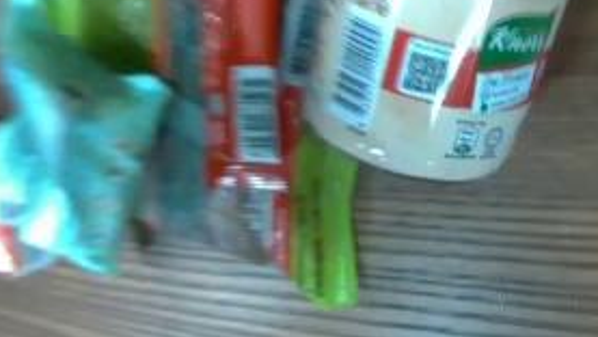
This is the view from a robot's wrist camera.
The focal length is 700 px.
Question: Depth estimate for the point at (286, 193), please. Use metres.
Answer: 0.26 metres

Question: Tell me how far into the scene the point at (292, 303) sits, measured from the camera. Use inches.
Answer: 12 inches

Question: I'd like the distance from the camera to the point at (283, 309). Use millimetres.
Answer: 318 millimetres

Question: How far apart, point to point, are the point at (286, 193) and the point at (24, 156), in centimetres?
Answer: 11 centimetres

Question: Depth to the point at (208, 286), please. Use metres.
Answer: 0.34 metres

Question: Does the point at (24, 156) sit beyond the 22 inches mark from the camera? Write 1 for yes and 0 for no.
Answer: 0

